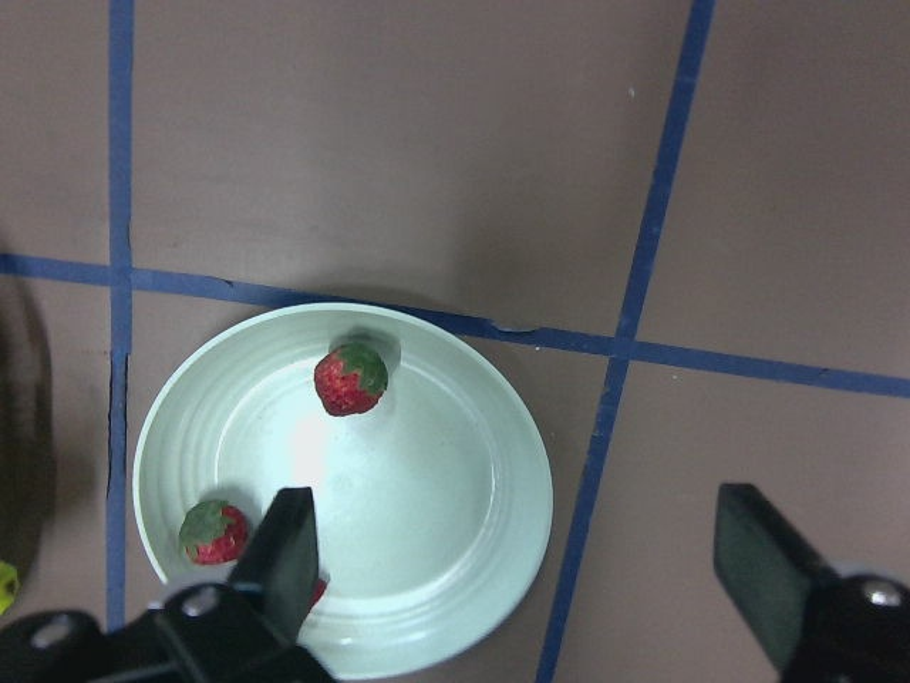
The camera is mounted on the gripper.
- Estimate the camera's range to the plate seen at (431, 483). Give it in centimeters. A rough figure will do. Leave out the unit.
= 33
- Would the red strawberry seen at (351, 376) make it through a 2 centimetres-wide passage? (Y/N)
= N
